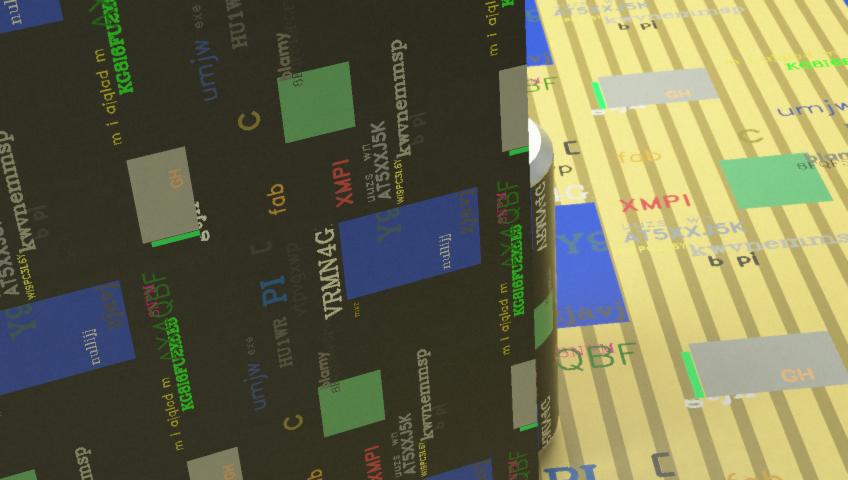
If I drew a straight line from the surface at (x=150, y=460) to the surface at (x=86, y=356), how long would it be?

Around 0.040 m

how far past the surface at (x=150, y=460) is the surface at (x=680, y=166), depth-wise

Around 0.300 m

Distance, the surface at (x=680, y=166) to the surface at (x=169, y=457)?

Around 0.364 m

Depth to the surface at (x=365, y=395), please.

Around 0.433 m

